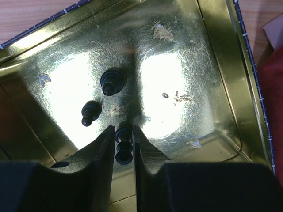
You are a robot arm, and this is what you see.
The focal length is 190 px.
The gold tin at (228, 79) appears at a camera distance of 6 in.
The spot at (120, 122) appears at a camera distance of 7 in.
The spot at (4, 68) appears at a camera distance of 6 in.
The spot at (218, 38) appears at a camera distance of 5 in.
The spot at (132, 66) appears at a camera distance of 6 in.
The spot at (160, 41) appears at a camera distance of 6 in.
